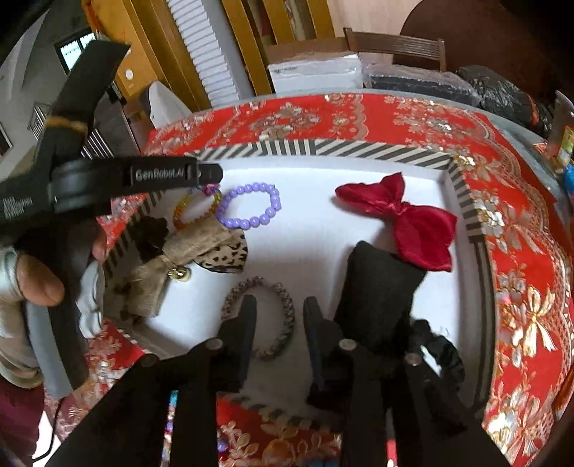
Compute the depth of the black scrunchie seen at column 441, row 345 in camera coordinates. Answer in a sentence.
From where the picture was taken, the black scrunchie seen at column 441, row 345 is about 9.5 centimetres away.
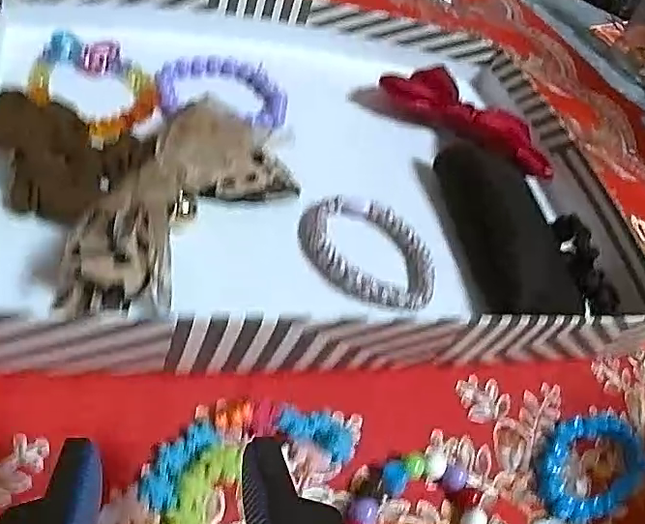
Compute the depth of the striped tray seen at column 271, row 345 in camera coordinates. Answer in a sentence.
From where the picture was taken, the striped tray seen at column 271, row 345 is about 18.6 centimetres away.
